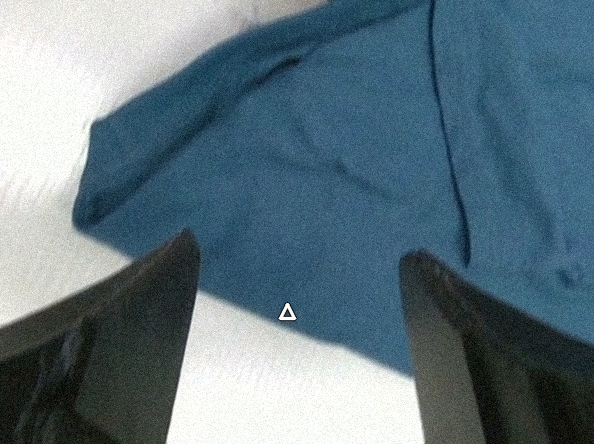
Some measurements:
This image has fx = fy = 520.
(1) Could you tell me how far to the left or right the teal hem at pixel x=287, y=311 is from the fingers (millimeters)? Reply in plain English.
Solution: Laterally, the teal hem at pixel x=287, y=311 lies away from the gripper tips by 8 millimetres left.
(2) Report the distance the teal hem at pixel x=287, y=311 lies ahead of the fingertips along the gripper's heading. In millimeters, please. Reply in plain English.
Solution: The fingertips would come level with the teal hem at pixel x=287, y=311 after a forward move of 41 millimetres.
